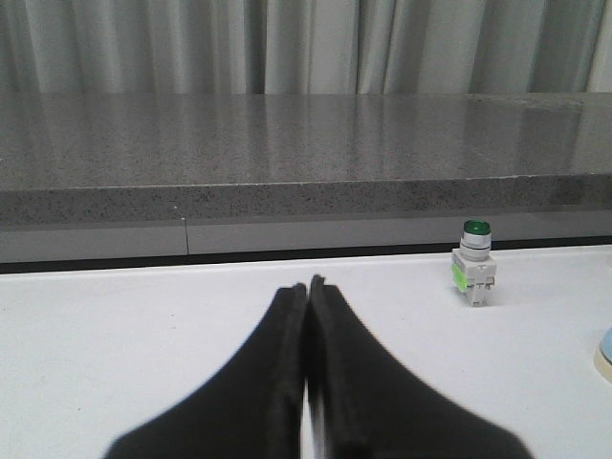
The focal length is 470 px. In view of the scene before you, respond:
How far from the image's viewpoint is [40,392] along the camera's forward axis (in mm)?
351

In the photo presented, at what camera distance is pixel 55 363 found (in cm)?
37.9

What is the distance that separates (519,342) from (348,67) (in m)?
0.83

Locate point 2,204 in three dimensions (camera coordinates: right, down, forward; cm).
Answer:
(-30.6, -0.4, 47.5)

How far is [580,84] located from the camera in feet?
4.00

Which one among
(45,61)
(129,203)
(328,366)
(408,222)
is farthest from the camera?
(45,61)

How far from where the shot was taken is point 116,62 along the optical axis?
1067mm

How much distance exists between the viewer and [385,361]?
8.1cm

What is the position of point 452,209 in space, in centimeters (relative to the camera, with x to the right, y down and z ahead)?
(16.8, 0.2, 54.1)

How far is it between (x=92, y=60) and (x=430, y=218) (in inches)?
35.37

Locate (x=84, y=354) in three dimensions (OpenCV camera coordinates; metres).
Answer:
(-0.184, 0.121, 0.391)

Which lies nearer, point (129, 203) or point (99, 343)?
point (99, 343)

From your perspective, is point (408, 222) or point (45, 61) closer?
point (408, 222)

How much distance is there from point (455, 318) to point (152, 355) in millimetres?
274

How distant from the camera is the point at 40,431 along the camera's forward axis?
0.32 metres

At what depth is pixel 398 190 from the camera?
52.2 centimetres

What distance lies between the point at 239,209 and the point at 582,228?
1.397 ft

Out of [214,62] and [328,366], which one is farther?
[214,62]

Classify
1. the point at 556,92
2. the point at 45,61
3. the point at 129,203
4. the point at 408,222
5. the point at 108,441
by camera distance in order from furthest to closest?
the point at 556,92, the point at 45,61, the point at 408,222, the point at 129,203, the point at 108,441

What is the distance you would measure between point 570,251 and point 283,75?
0.76 m

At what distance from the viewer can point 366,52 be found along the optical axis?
1110mm

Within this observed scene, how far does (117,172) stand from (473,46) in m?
0.95

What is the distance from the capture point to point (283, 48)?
3.590 feet
